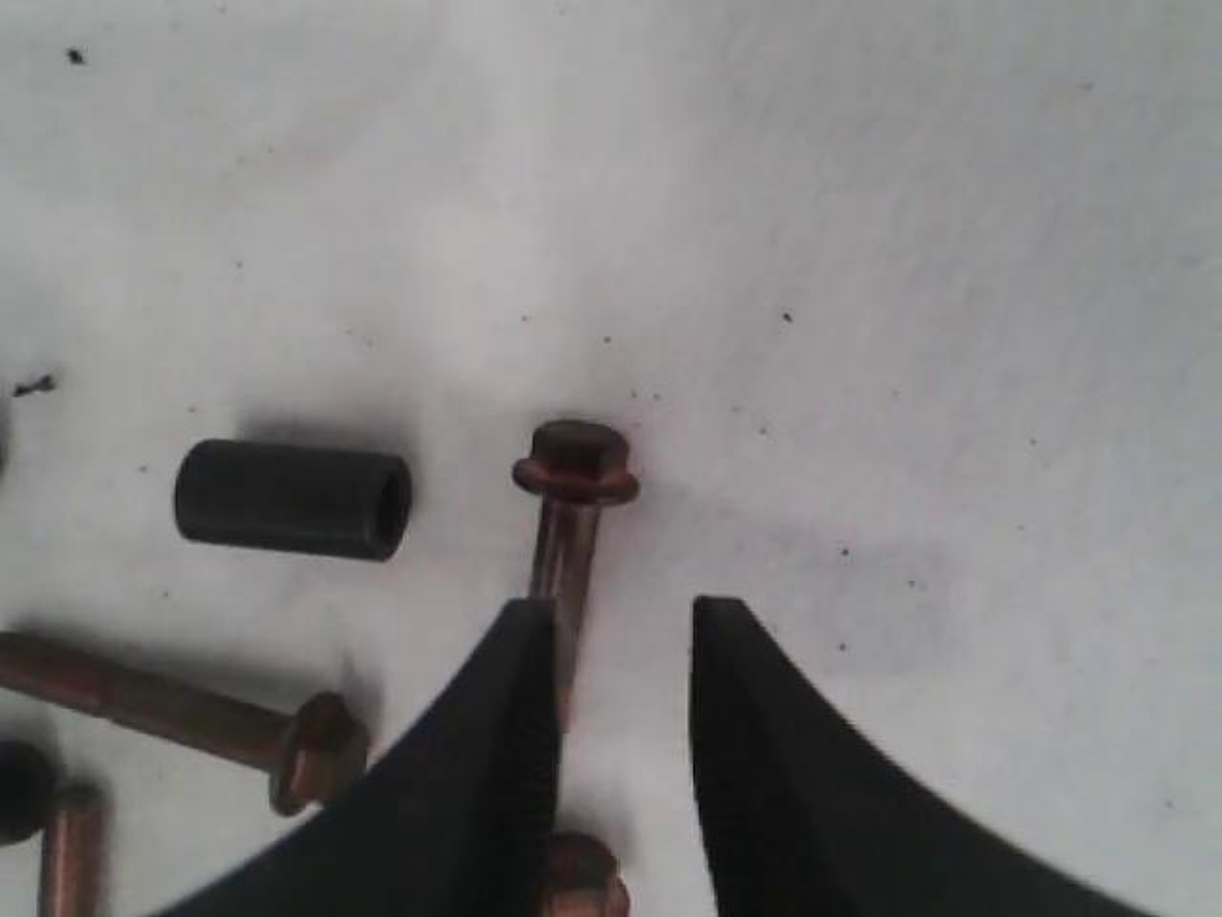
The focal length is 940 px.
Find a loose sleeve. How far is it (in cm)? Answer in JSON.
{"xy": [293, 497], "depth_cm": 15.2}
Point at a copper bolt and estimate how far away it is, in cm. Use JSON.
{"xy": [575, 501], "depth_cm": 15.2}
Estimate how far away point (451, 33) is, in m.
0.16
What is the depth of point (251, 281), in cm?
16.6
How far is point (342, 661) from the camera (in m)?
0.17
